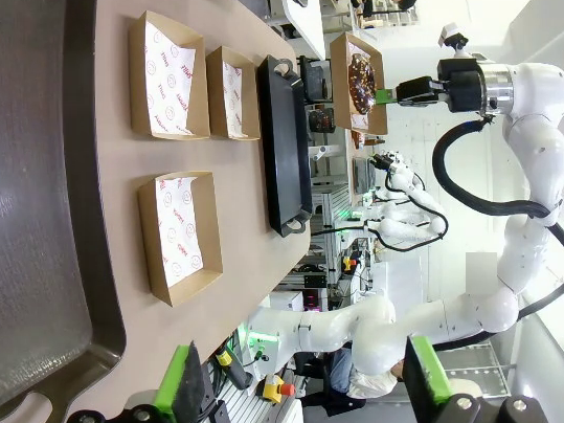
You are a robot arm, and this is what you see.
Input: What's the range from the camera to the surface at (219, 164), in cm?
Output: Looking through the camera, the surface at (219, 164) is about 58.4 centimetres away.
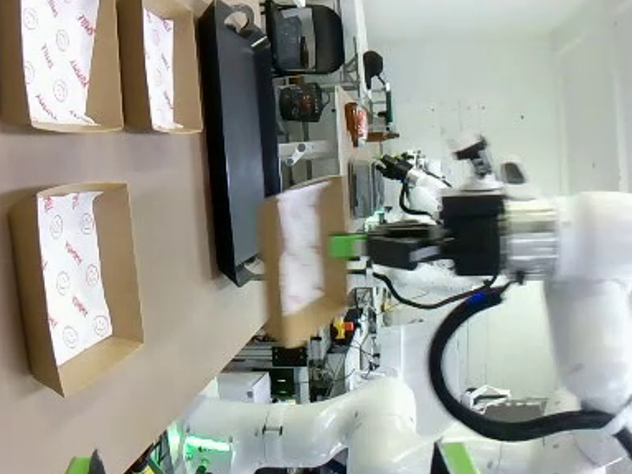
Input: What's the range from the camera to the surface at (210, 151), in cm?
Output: Looking through the camera, the surface at (210, 151) is about 76.1 centimetres away.
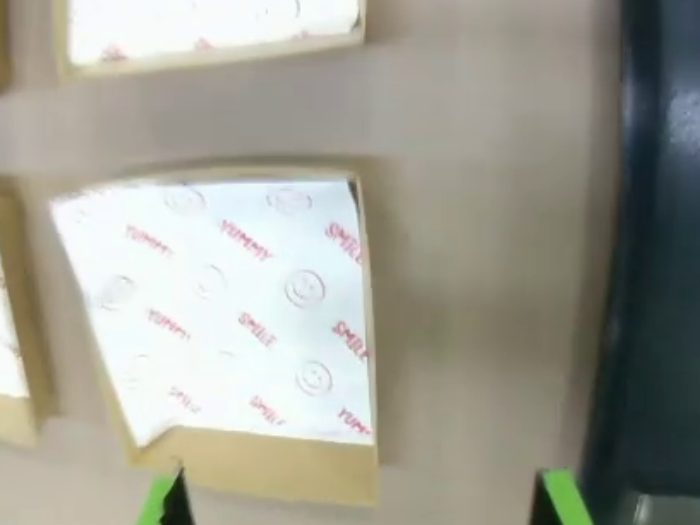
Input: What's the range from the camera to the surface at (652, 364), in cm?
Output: Looking through the camera, the surface at (652, 364) is about 22.7 centimetres away.
